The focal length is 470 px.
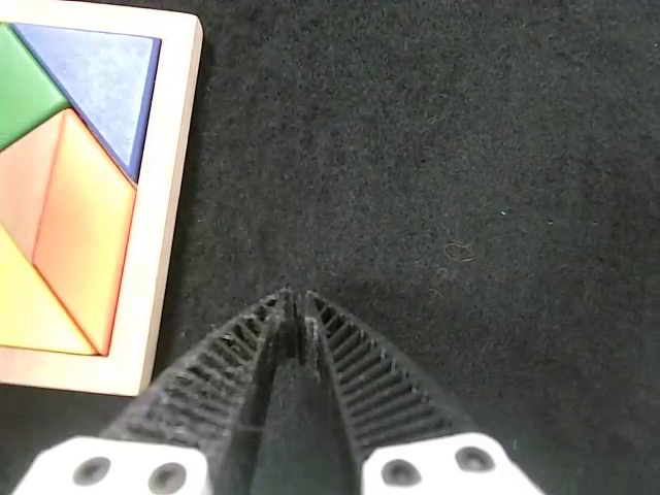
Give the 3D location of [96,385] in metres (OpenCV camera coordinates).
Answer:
(-0.067, 0.043, 0.139)

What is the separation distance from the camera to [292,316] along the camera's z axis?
13.1cm

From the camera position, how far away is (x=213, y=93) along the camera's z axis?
0.163 m

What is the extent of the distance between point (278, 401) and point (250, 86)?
0.344ft

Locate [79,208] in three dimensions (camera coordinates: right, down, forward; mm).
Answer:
(-76, -10, 146)

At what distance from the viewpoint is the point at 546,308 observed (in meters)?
0.156

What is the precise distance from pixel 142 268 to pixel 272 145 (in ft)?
0.193

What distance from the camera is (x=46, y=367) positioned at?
0.453ft

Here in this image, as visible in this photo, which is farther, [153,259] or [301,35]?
[301,35]

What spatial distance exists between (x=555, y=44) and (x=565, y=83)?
15 mm

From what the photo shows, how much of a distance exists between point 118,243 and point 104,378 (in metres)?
0.040

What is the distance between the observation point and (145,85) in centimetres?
15.6

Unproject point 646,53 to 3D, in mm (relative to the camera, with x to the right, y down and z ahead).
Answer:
(117, -68, 170)

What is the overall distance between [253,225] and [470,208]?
0.074 metres

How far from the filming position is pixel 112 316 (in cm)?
14.2

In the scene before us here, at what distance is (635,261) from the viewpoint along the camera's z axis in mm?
156

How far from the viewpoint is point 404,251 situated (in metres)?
0.158

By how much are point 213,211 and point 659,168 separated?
0.153 metres

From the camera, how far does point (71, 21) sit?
0.159m
